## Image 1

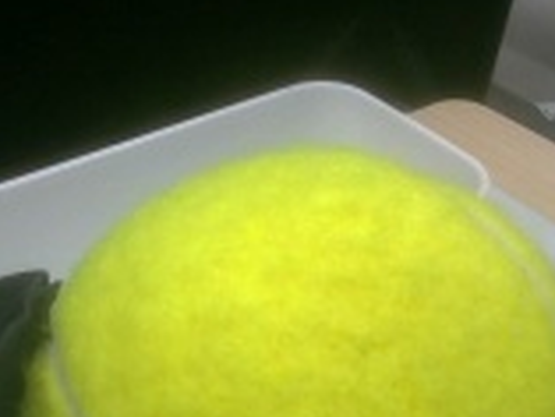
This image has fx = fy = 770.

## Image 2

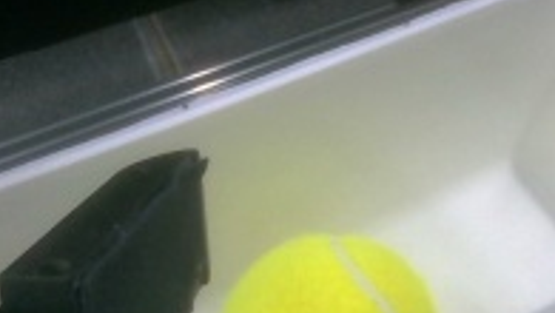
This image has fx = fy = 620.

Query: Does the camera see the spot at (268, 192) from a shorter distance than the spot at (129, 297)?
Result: nope
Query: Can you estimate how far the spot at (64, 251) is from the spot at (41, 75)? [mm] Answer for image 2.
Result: around 1361 millimetres
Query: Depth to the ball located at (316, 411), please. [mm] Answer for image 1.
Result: around 71 millimetres
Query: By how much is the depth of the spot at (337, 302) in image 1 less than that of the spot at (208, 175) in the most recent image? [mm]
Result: 113 millimetres
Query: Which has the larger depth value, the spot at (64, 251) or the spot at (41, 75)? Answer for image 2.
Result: the spot at (41, 75)
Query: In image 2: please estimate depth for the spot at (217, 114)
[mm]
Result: around 176 millimetres
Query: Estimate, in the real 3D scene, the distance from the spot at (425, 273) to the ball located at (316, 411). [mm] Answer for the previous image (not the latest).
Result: around 18 millimetres
